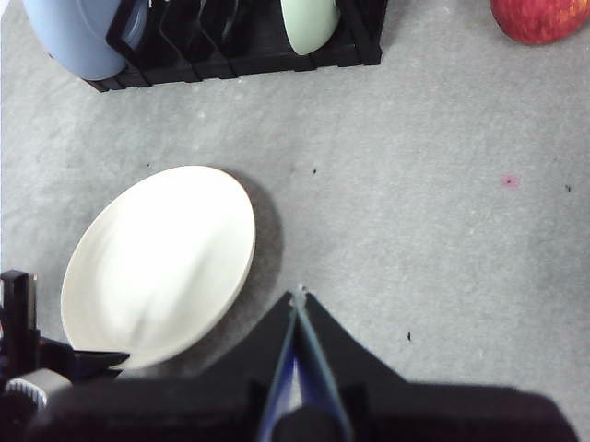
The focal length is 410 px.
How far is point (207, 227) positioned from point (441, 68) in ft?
0.85

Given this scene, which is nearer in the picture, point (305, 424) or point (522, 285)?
point (305, 424)

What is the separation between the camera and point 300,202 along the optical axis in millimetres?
376

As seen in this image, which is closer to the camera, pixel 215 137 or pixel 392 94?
pixel 392 94

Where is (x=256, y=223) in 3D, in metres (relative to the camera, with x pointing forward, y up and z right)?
(0.389, -0.003, -0.043)

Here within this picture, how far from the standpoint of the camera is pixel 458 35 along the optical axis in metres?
0.36

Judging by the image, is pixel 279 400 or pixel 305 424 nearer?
pixel 305 424

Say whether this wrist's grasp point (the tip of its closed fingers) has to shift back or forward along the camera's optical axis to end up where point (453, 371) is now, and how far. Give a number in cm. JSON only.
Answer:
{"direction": "forward", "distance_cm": 15.5}

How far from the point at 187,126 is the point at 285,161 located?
14.8cm

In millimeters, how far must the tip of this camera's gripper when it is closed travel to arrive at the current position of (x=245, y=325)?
247

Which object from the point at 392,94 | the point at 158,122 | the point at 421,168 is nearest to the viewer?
the point at 421,168

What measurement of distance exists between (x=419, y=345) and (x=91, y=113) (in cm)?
51.9

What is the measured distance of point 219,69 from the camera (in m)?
0.46

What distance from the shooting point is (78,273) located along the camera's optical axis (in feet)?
1.38

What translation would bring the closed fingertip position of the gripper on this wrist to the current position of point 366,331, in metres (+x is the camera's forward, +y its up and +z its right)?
(0.188, -0.055, 0.047)

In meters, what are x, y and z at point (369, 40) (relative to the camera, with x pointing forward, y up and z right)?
(0.364, 0.157, 0.058)

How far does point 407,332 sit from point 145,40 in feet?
1.47

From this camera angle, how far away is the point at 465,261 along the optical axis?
0.30 m

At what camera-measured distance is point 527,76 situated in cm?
32.3

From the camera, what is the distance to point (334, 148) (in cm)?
37.9

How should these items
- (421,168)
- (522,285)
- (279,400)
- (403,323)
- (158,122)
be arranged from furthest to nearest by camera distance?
(158,122) → (421,168) → (403,323) → (522,285) → (279,400)

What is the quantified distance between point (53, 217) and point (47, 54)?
0.33m

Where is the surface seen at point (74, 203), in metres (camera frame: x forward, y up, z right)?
(0.521, 0.021, -0.284)

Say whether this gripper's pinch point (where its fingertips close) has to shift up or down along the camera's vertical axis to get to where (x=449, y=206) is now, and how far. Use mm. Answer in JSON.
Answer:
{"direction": "up", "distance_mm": 40}

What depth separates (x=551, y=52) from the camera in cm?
32.1

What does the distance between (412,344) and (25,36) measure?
854 millimetres

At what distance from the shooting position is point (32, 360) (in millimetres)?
280
